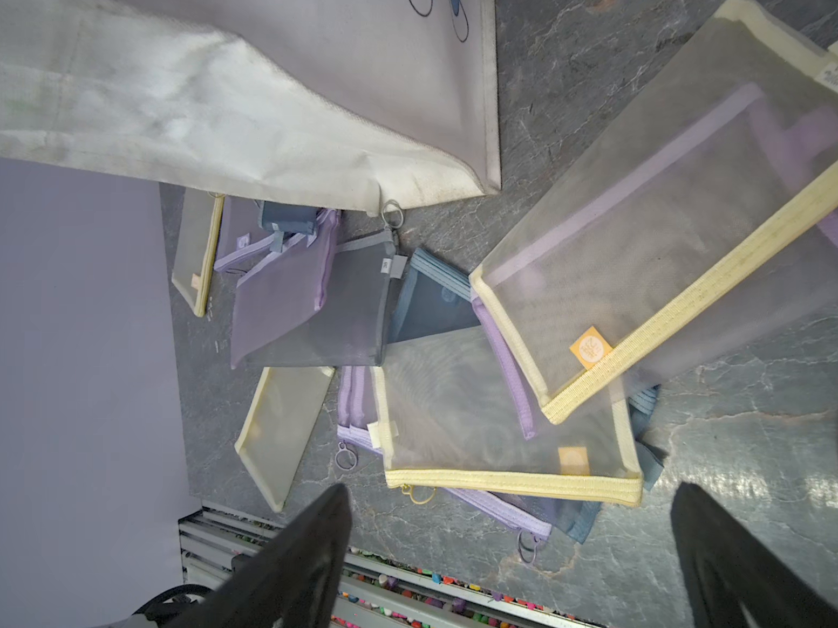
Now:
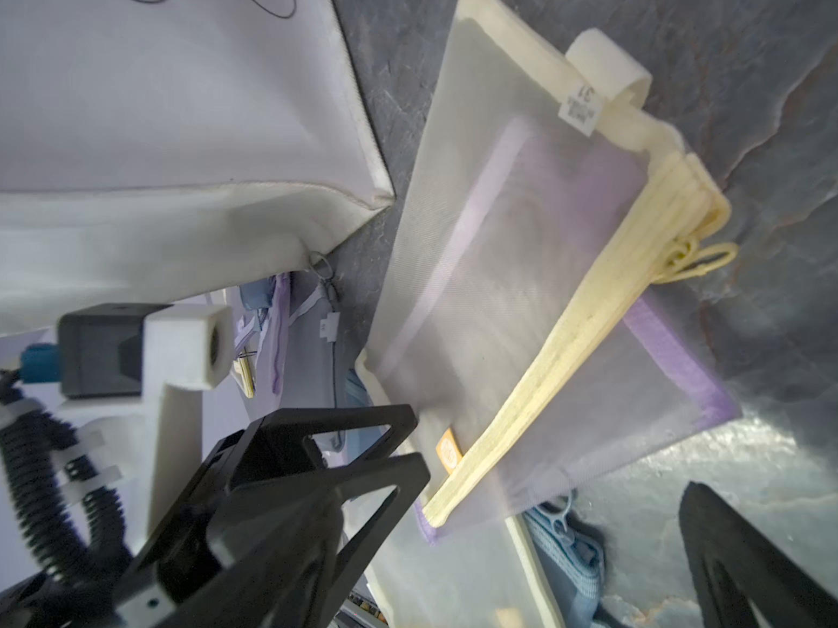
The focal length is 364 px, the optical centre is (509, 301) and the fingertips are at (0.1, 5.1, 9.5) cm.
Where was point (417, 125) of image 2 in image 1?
[540, 153]
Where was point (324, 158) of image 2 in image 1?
[468, 147]
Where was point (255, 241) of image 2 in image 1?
[356, 180]
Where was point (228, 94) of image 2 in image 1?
[433, 85]
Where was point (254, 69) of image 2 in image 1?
[447, 73]
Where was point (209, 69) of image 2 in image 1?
[429, 65]
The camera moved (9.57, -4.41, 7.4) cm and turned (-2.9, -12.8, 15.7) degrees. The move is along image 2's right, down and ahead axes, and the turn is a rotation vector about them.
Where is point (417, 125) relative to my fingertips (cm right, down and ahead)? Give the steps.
Match in image 1: (540, 153)
Lens distortion: small
Corrected for the turn = (540, 153) rotated by (2.9, 12.8, -15.7) degrees = (578, 111)
Shift in x = 578 − 417 = 161 px
Pixels from centre = 578 − 509 = 69 px
Depth = (focal length × move right − pixels from centre × move ahead) / shift = (364 × 9.57 − 69 × 7.4) / 161 = (3483.48 − 510.6) / 161 = 2972.88 / 161 = 18.5 cm
Right of the camera ≈ -4.7 cm
Down from the camera ≈ -8.3 cm
From the fingertips = (right, down, depth) − fingertips = (-4.7, -8.3, 18.5) − (0.1, 5.1, 9.5) = (-4.8, -13.4, 9.0) cm
Is that point where the fingertips would close? no
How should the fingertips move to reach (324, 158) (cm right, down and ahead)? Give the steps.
Match in image 1: (468, 147)
Lens distortion: small
Corrected for the turn = (468, 147) rotated by (2.9, 12.8, -15.7) degrees = (505, 133)
Shift in x = 505 − 324 = 181 px
Pixels from centre = 505 − 509 = -4 px
Depth = (focal length × move right − pixels from centre × move ahead) / shift = (364 × 9.57 − (-4) × 7.4) / 181 = (3483.48 − (-29.6)) / 181 = 3513.08 / 181 = 19.4 cm
Right of the camera ≈ -9.9 cm
Down from the camera ≈ -7.1 cm
From the fingertips = (right, down, depth) − fingertips = (-9.9, -7.1, 19.4) − (0.1, 5.1, 9.5) = (-10.0, -12.2, 9.9) cm
Is that point where the fingertips would close? no
